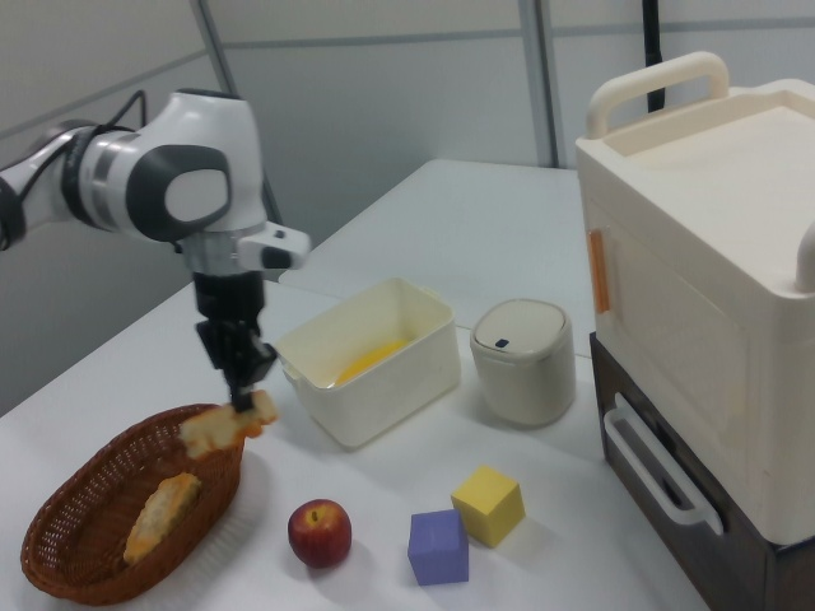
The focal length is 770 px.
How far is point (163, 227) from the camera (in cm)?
70.2
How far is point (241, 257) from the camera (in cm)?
79.3
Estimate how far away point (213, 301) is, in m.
0.817
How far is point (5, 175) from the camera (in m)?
0.698
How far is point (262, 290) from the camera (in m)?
0.844
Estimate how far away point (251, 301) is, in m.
0.828
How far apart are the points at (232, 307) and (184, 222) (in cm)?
13.8
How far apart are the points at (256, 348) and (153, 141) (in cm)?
24.8
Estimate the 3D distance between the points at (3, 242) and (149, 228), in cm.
13.0
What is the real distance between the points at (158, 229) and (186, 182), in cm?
5.0
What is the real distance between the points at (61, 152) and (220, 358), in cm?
27.7
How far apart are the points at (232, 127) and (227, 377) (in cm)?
29.2
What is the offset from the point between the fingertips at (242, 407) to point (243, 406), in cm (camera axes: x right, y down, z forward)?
0.5, -0.4, -1.8
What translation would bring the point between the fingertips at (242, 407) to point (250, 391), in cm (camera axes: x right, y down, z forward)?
1.3, -2.2, -1.9
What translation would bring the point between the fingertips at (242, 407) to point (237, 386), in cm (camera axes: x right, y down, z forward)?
0.0, -2.8, -2.5
